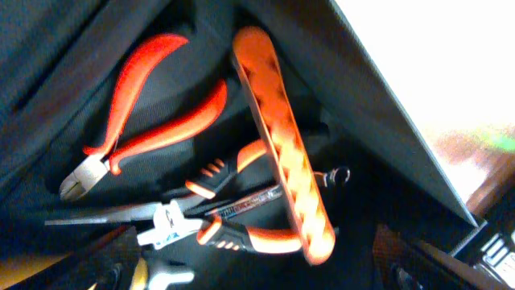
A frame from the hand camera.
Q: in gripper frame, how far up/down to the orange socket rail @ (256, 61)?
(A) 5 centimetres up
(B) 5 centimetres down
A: A
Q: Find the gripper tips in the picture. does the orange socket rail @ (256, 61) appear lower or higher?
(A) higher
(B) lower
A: A
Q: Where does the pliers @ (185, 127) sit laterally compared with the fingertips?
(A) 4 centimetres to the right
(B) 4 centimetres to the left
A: B
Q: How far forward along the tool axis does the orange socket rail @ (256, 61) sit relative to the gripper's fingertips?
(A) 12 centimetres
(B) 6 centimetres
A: B
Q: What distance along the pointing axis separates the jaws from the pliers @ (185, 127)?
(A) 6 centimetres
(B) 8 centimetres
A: A
